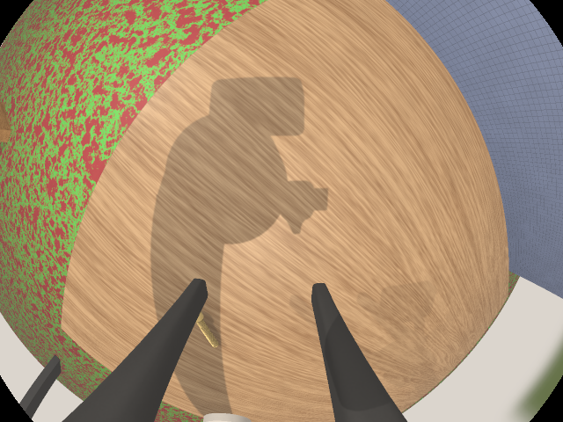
1. Give the depth of the bolt at (207, 331) relative to the camera.
[A] 6.5 in
[B] 10.0 in
[C] 15.5 in
[A] 6.5 in
2. i need the depth for point (357, 297)
[A] 42.4 in
[B] 23.7 in
[C] 13.3 in
[D] 7.4 in
[D] 7.4 in
3. Checking: how far is point (339, 32) from my camera right now?
[A] 2.6 in
[B] 10.6 in
[C] 5.3 in
[C] 5.3 in
4. From the camera's point of view, which is nearer: point (427, 370) or point (345, 274)?
[A] point (345, 274)
[B] point (427, 370)
[A] point (345, 274)
5. Point (186, 370) and point (103, 314): which one is nearer to the camera?
[A] point (186, 370)
[B] point (103, 314)
[B] point (103, 314)
